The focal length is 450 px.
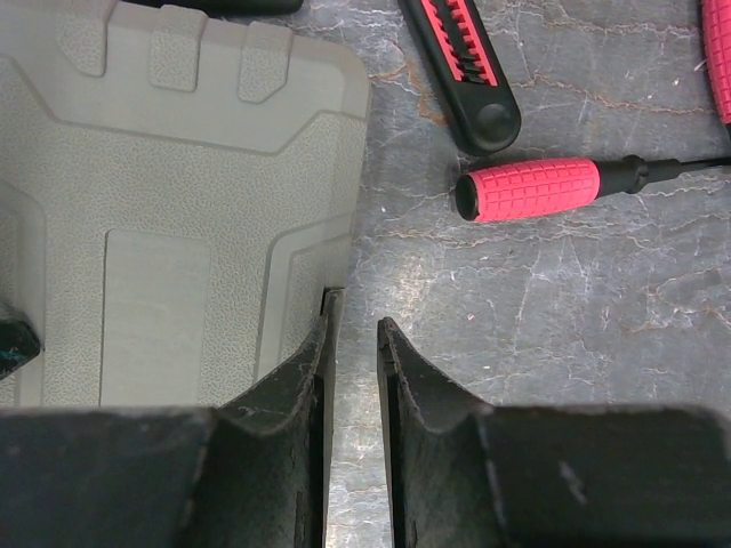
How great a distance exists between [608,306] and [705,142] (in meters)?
0.084

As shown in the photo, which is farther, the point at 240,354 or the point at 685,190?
the point at 685,190

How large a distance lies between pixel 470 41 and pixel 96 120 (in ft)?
0.432

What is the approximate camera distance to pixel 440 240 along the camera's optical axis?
19.6 centimetres

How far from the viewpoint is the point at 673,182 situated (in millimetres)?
200

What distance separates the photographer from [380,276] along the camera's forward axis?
0.196m

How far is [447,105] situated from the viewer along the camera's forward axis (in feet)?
0.575

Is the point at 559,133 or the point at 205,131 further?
the point at 559,133

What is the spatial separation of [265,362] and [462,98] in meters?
0.121

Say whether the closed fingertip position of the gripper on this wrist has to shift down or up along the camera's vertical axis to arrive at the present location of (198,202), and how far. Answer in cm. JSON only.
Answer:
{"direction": "up", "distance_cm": 4.0}

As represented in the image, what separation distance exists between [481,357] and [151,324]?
5.53 inches

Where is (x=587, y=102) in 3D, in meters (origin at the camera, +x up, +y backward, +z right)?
(0.074, -0.190, 0.096)

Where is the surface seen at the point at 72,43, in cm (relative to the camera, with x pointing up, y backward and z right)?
(6.6, -12.6, -8.3)

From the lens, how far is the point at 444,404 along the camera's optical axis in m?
0.080

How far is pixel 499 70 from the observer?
17.0 cm

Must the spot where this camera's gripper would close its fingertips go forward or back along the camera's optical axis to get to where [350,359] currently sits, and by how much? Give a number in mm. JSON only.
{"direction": "forward", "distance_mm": 52}

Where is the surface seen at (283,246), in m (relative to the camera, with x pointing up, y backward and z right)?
(0.010, -0.144, -0.026)

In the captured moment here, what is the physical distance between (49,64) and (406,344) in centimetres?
12.8

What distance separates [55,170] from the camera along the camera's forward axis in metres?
0.132

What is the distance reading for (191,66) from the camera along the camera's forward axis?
131 mm

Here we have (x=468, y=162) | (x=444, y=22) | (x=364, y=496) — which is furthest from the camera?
(x=364, y=496)

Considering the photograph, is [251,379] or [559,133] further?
[559,133]

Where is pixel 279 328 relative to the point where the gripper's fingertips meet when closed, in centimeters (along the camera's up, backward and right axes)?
(0.0, -0.1, -2.6)

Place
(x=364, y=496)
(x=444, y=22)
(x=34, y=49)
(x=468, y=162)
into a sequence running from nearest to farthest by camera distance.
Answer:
(x=34, y=49)
(x=444, y=22)
(x=468, y=162)
(x=364, y=496)

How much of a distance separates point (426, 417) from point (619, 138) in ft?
0.590

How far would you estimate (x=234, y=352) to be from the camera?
0.491 ft

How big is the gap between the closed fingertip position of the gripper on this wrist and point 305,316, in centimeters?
1.8
